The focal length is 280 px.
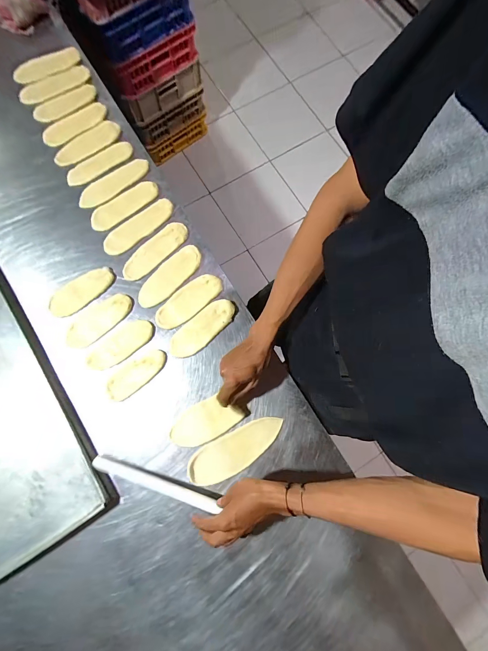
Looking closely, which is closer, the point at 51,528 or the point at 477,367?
the point at 477,367

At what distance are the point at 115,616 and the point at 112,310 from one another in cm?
57.5

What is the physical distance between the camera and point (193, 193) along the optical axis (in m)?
1.539

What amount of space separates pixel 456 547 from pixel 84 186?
0.913m

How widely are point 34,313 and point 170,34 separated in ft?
3.911

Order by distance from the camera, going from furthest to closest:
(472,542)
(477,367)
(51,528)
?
(51,528), (472,542), (477,367)

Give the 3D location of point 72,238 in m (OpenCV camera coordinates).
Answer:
(-0.397, -0.202, 0.654)

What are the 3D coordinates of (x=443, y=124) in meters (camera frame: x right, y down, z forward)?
(0.143, -0.143, 0.201)

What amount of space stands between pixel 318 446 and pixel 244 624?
344 mm

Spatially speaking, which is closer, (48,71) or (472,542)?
(472,542)

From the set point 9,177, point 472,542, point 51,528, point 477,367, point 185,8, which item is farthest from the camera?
point 185,8

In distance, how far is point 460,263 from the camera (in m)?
0.218

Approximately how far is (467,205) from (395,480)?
13.43 inches

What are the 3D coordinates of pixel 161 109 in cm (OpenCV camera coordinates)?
(-39.1, -102.7, 134.4)

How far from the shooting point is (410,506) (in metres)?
0.345

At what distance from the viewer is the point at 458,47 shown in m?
0.213

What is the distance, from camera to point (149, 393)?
23.51 inches

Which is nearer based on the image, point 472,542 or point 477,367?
point 477,367

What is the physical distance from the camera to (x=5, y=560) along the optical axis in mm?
522

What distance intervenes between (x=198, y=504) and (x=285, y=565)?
0.676 feet

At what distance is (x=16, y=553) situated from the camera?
0.525 m

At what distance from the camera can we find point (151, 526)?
0.547 m

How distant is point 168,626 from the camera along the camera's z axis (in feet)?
1.694
